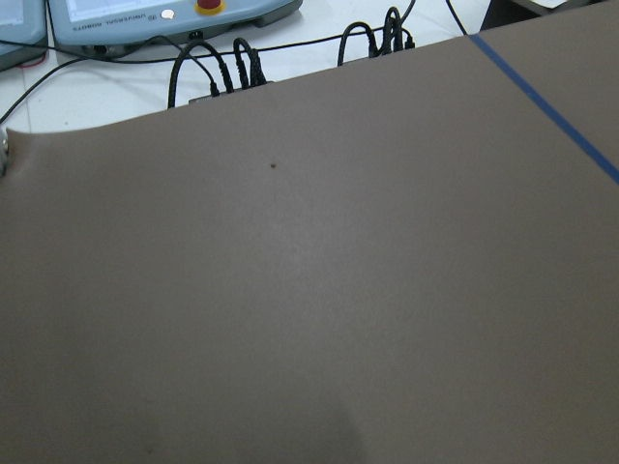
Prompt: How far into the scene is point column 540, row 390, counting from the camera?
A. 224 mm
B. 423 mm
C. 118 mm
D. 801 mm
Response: A.

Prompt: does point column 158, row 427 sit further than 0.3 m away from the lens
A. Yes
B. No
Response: B.

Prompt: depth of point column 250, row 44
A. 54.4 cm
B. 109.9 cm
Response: A.

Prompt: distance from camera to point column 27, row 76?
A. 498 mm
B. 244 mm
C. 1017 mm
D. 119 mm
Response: A.

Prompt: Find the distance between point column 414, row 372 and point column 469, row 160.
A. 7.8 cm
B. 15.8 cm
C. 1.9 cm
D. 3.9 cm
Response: B.

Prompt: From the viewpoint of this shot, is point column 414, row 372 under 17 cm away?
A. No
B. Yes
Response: A.

